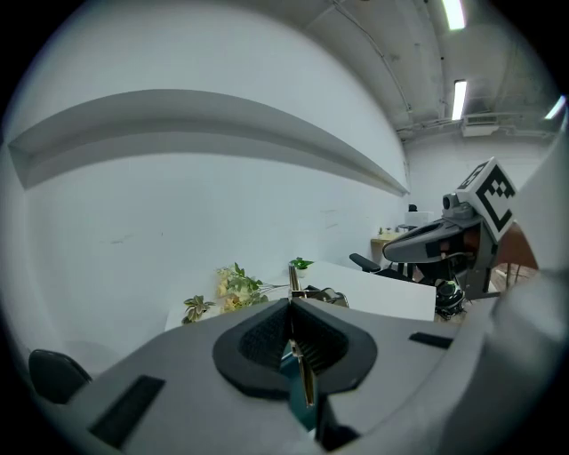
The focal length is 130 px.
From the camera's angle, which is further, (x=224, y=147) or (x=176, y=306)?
(x=224, y=147)

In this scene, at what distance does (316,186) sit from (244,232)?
49.9 cm

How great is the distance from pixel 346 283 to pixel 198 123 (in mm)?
870

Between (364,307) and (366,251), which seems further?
(366,251)

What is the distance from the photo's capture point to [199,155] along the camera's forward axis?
40.3cm

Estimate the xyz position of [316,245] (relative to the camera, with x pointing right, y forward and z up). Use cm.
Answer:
(17.7, 78.1, -10.0)

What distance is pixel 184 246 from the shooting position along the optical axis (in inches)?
15.43

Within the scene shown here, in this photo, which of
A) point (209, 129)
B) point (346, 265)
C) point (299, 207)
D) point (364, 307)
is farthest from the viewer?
point (346, 265)

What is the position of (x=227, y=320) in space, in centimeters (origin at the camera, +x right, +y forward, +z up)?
(-3.8, 7.1, -5.8)

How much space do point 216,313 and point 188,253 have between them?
220 millimetres

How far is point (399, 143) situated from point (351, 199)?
2532mm

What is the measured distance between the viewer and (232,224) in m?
0.49

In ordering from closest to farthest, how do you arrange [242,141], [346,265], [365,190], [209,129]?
[209,129] < [242,141] < [346,265] < [365,190]

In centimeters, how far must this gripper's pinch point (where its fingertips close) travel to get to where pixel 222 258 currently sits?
44.5

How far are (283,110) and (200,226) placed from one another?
0.54 meters

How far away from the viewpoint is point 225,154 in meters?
0.46

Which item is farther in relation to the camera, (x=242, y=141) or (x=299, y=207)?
(x=299, y=207)

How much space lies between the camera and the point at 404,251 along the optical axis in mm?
140

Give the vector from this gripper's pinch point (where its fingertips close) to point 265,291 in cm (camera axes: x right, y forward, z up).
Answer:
(-9.1, 37.2, -18.5)

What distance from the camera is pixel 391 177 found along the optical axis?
135.8cm

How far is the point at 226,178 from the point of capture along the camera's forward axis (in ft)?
1.54

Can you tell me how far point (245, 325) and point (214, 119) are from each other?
2.130 ft

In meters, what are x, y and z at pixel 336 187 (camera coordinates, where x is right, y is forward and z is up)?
(0.342, 0.878, 0.285)

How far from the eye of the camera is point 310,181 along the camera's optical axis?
0.73 m

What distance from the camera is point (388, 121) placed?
1547 millimetres

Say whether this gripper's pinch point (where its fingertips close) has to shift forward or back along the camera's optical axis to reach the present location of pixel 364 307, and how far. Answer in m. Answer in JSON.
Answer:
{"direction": "forward", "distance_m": 0.234}

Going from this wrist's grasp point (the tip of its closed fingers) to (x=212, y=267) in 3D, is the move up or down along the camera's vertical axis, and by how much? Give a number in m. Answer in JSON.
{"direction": "down", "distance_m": 0.092}
